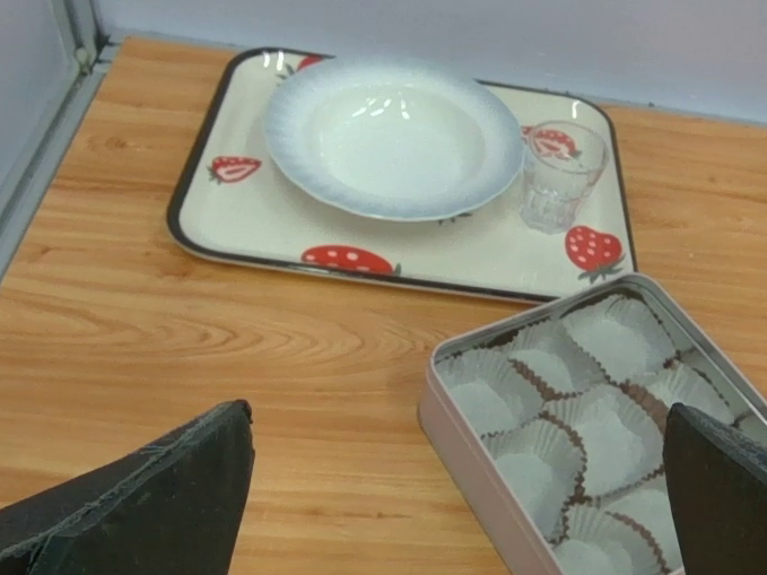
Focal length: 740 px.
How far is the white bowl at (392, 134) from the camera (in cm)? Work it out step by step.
Real size ≈ 21.1 cm
Edge pixels: (263, 127), (525, 151)
Size in pixels = √((525 - 263)² + (151 - 127)²) = 263 px
Distance = focal length × real size / size in pixels = 740 × 21.1 / 263 = 59.4 cm
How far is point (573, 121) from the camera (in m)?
0.693
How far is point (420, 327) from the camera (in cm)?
52.4
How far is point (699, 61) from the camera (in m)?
0.731
